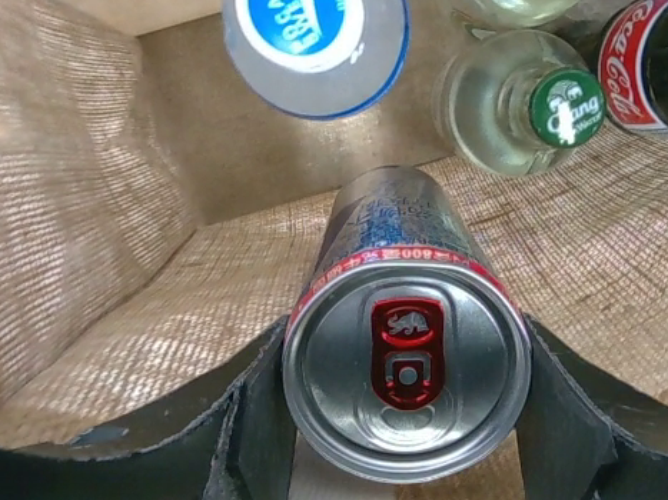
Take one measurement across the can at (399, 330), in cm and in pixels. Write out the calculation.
Physical span ≈ 4.8 cm
Edge pixels: (287, 399), (492, 274)
Span in pixels = √((492 − 287)² + (399 − 274)²) = 240 px
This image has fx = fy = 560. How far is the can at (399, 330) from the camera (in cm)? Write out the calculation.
Depth = focal length × physical span / span in pixels = 560 × 4.8 / 240 = 11.2 cm
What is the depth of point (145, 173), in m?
0.28
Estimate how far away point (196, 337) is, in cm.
16.8
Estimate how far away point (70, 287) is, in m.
0.17
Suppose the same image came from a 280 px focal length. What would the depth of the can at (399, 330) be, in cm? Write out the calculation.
Depth = focal length × physical span / span in pixels = 280 × 4.8 / 240 = 5.6 cm
